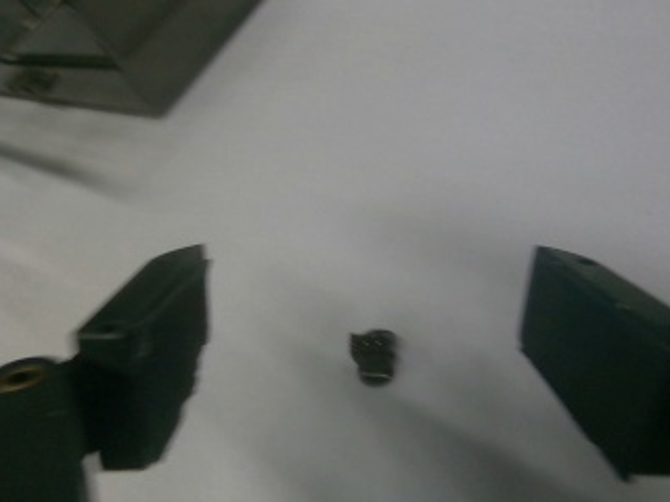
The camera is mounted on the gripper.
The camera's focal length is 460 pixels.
Input: Are the camera and the spot at (329,344) separated by more than 10 centimetres? Answer in JSON.
Output: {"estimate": true}
Input: Are the camera and the spot at (461,423) separated by more than 7 centimetres? Answer in JSON.
Output: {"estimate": true}
Input: Are the camera and the spot at (279,214) separated by more than 41 centimetres? Answer in JSON.
Output: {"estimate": false}
Input: Are the camera and the spot at (472,178) separated by more than 7 centimetres? Answer in JSON.
Output: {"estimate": true}
Input: Are the camera and the spot at (42,189) separated by more than 50 centimetres? Answer in JSON.
Output: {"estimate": false}
